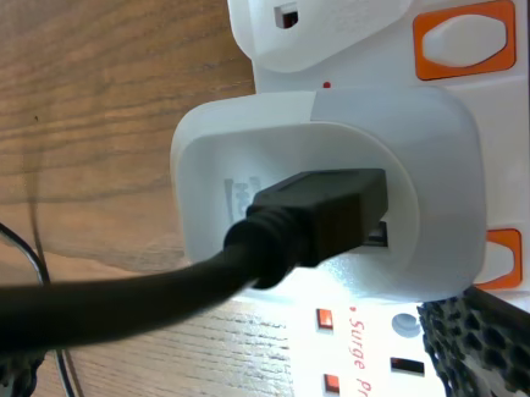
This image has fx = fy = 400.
Before approaching the white adapter at pixel (250, 139), how far must I move horizontally and vertically to be lined up?
1 centimeter right and 4 centimeters up to line up with the white adapter at pixel (250, 139).
